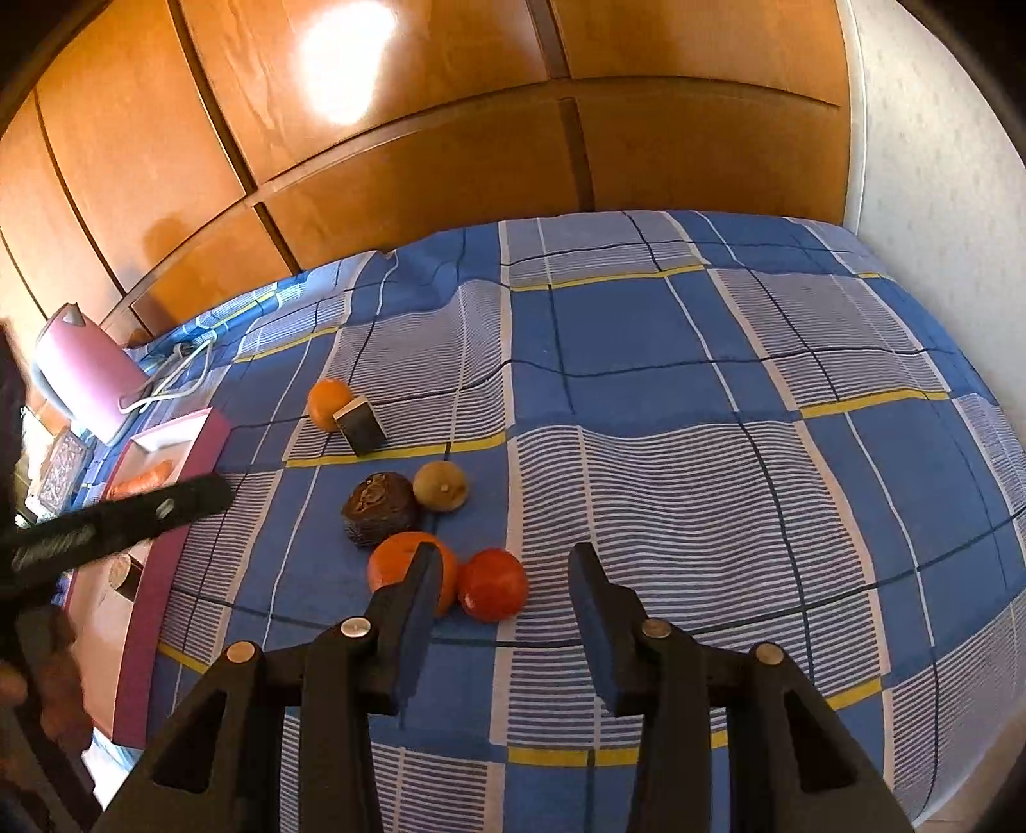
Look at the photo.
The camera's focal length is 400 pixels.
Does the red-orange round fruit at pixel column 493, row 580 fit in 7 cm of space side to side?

Yes.

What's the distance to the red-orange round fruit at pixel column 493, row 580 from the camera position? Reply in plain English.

Around 14.4 cm.

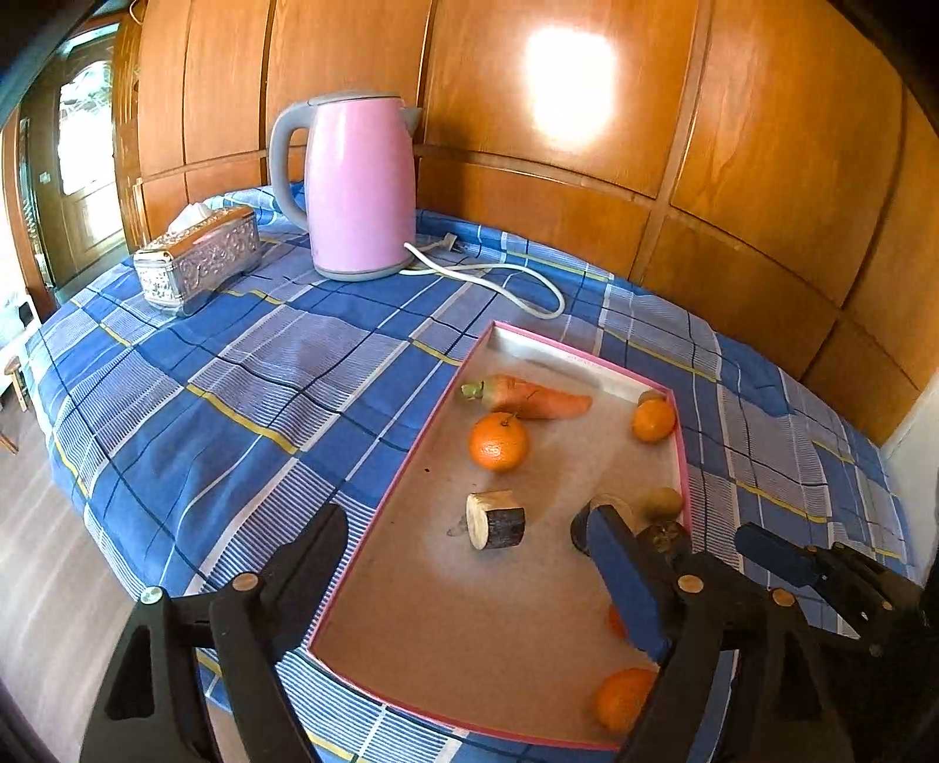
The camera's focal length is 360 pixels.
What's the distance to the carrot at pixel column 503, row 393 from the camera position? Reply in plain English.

Around 25.6 cm.

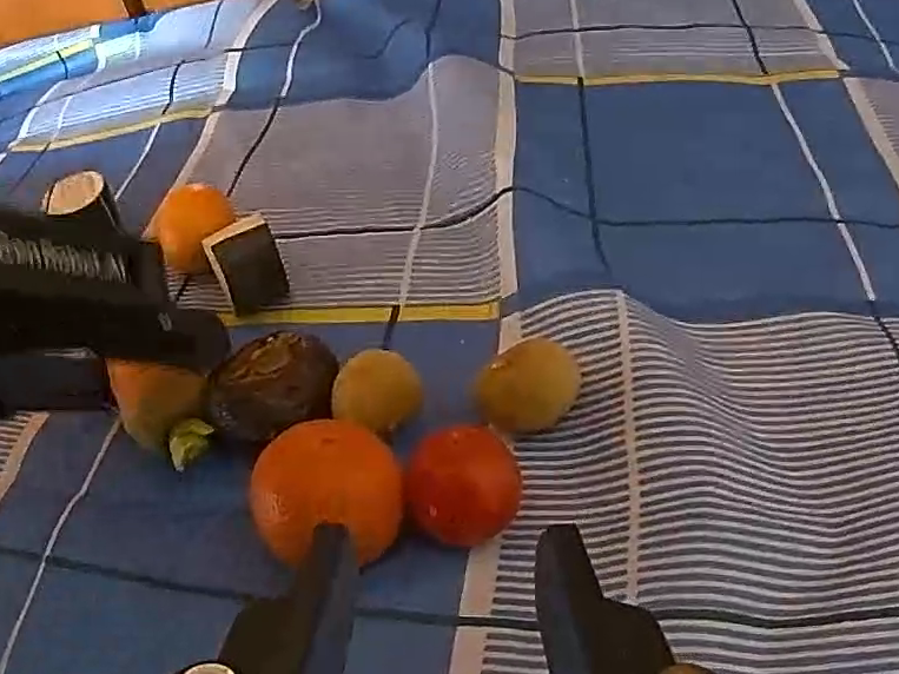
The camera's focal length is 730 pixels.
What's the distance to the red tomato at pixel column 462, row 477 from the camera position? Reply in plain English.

Around 17.0 cm.

